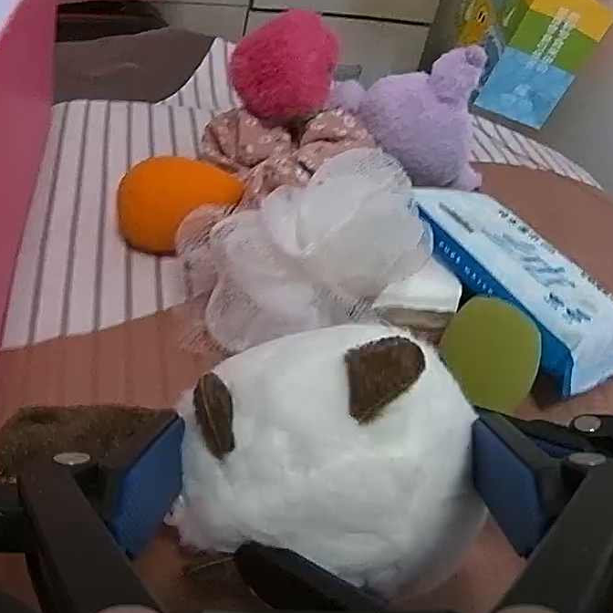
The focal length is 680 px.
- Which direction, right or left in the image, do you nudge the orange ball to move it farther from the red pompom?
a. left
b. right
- a. left
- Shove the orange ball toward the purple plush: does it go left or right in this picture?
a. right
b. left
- a. right
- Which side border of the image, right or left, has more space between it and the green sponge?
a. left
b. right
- a. left
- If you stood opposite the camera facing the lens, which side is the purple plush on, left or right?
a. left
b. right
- a. left
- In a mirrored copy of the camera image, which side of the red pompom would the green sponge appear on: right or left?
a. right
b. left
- b. left
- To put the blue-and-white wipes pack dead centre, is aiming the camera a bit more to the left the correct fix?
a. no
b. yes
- a. no
